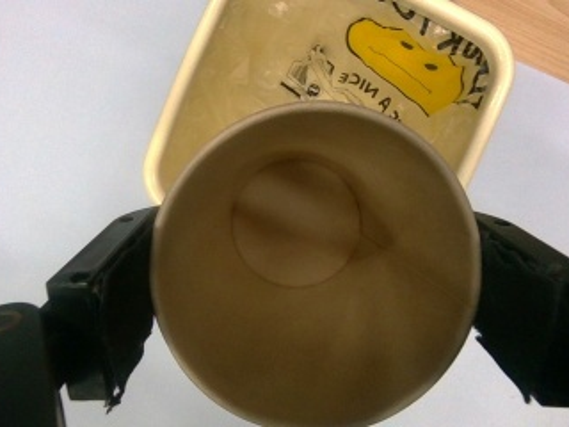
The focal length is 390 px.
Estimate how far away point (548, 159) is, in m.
0.34
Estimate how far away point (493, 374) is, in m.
0.35
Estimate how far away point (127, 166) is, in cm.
34.3
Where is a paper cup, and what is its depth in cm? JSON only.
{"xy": [313, 267], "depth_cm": 16.1}
